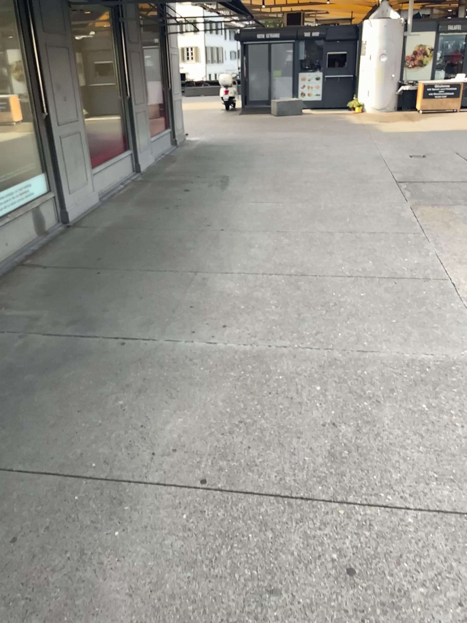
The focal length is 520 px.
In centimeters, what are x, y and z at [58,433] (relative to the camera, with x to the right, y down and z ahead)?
(-76, 56, 228)

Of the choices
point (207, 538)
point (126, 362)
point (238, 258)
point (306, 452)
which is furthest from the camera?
point (238, 258)

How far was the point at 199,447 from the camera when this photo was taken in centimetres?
217

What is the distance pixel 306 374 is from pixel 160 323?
1.03 meters

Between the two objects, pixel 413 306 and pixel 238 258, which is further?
pixel 238 258

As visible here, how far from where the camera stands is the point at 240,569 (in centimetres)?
164

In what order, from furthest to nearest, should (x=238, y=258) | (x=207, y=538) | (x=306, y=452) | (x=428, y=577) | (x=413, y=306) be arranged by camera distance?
1. (x=238, y=258)
2. (x=413, y=306)
3. (x=306, y=452)
4. (x=207, y=538)
5. (x=428, y=577)

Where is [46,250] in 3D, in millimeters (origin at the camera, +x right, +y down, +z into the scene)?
(-1659, -481, 4656)

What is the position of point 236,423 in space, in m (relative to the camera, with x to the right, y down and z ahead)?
(0.02, 0.53, 2.31)

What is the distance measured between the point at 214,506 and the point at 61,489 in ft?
1.93

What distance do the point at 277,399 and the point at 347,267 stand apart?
6.03 ft

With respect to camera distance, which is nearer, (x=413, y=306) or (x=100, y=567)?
(x=100, y=567)

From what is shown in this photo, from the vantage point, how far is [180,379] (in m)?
2.65

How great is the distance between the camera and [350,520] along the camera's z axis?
70.9 inches

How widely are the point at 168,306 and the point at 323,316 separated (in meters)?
1.01

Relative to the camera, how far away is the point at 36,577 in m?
1.64

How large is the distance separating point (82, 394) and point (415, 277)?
2.51 m

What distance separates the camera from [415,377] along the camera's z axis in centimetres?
261

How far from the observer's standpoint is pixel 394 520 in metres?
1.80

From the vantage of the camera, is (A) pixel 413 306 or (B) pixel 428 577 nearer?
(B) pixel 428 577

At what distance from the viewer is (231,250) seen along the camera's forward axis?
4438 mm

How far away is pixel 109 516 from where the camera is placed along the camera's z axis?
1843mm

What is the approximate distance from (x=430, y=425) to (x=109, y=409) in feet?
4.72
